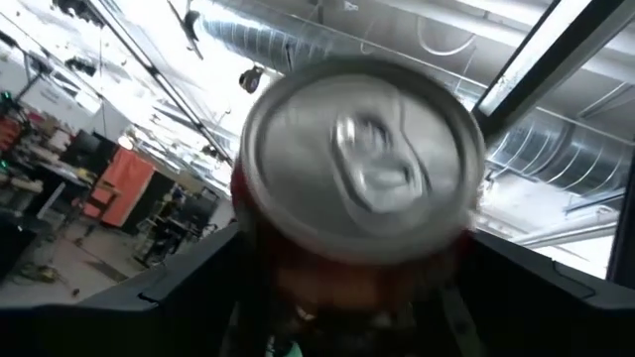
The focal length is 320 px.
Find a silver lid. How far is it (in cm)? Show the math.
Position in the image: (362, 160)
Edges: (246, 125), (474, 196)
Size in the image = sqrt((474 - 246)^2 + (196 - 125)^2) = 239 px
Physical size: about 5.5 cm
Depth = focal length * physical size / size in the image = 320 * 5.5 / 239 = 7.4 cm
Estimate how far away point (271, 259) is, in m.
0.075
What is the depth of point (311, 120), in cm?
7.8
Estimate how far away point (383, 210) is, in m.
0.071
